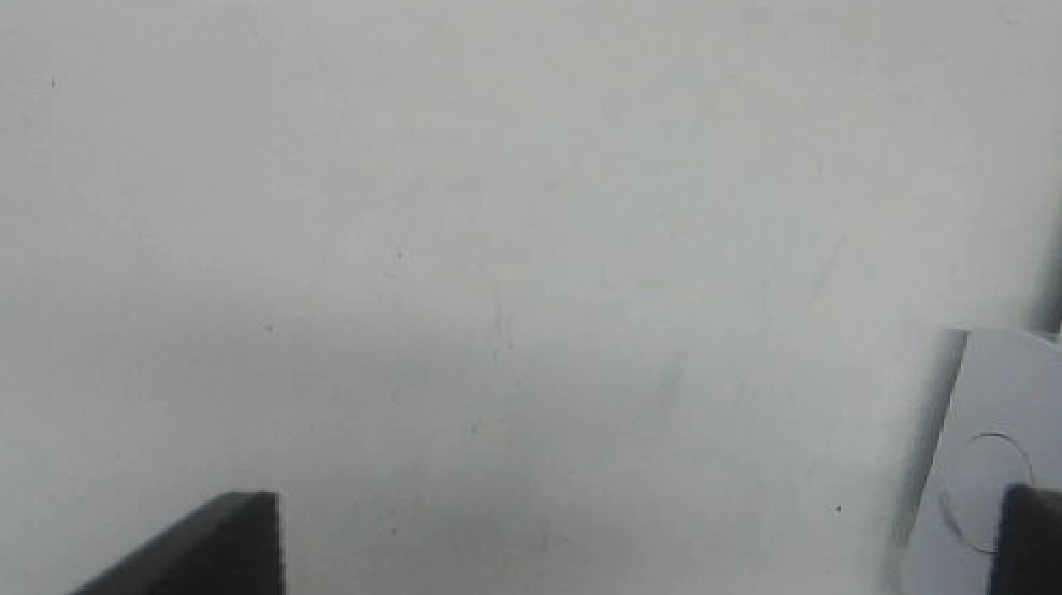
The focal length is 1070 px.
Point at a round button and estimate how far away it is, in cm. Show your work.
Pixel: (992, 462)
Endpoints: (957, 534), (1010, 438)
Apparent size = √((1010 − 957)² + (534 − 438)²) = 110 px
True size ≈ 3.3 cm
Depth = focal length × true size ÷ apparent size = 1070 × 3.3 ÷ 110 = 32.1 cm
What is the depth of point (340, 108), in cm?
27.4
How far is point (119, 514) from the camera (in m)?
0.275
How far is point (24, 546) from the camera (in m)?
0.268
